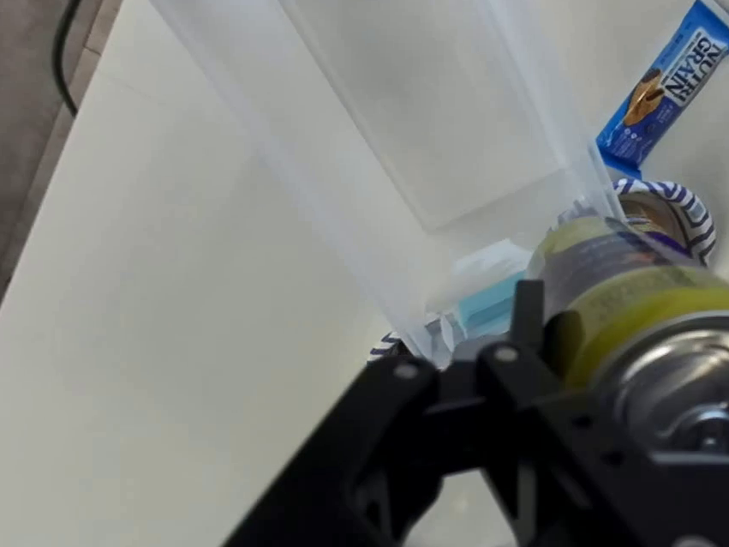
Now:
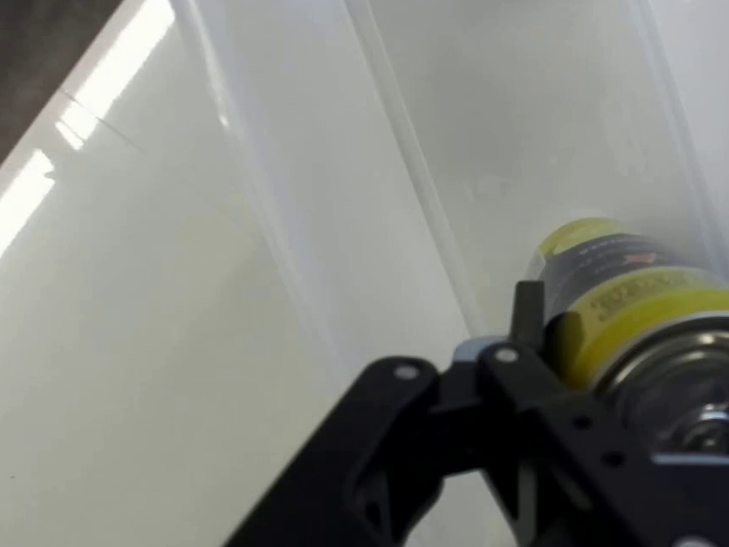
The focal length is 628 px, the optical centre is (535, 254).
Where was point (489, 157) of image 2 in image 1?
[388, 85]
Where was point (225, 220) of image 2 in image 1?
[228, 142]
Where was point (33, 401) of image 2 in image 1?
[138, 259]
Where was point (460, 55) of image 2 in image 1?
[357, 22]
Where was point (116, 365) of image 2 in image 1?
[183, 233]
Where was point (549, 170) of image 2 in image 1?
[427, 88]
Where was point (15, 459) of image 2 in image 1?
[137, 291]
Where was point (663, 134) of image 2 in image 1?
[496, 58]
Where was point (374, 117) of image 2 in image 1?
[309, 68]
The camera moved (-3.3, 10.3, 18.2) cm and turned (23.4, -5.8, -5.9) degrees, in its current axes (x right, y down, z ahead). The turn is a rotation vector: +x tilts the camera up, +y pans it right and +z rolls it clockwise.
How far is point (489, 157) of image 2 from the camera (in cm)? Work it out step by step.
Same point in image 1: (388, 85)
Lens distortion: small
Corrected for the turn = (388, 85) rotated by (-23.4, 5.8, 5.9) degrees = (462, 336)
Disparity in y = 336 - 157 = 179 px
Pixels from centre = 336 - 254 = 82 px
Depth = (focal length * move down - pixels from centre * move ahead) / disparity = (628 * 10.3 - 82 * 18.2) / 179 = (6468.4 - 1492.4) / 179 = 4976 / 179 = 27.8 cm
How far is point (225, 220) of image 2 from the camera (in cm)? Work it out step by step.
Same point in image 1: (228, 142)
Lens distortion: small
Corrected for the turn = (228, 142) rotated by (-23.4, 5.8, 5.9) degrees = (303, 374)
Disparity in y = 374 - 220 = 154 px
Pixels from centre = 374 - 254 = 120 px
Depth = (focal length * move down - pixels from centre * move ahead) / disparity = (628 * 10.3 - 120 * 18.2) / 154 = (6468.4 - 2184) / 154 = 4284.4 / 154 = 27.8 cm
